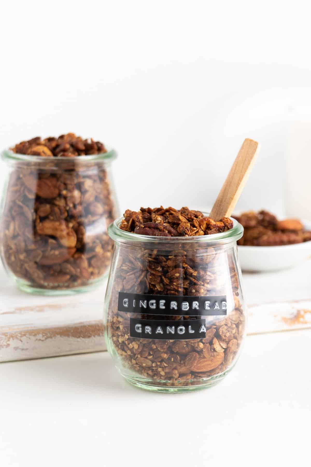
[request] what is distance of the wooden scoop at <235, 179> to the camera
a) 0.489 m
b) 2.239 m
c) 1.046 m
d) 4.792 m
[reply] a
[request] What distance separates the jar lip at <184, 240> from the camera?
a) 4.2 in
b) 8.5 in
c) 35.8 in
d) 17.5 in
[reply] d
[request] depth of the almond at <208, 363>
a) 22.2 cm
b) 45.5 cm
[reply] b
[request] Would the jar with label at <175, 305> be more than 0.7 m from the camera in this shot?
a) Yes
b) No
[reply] b
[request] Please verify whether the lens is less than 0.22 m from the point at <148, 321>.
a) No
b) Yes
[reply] a
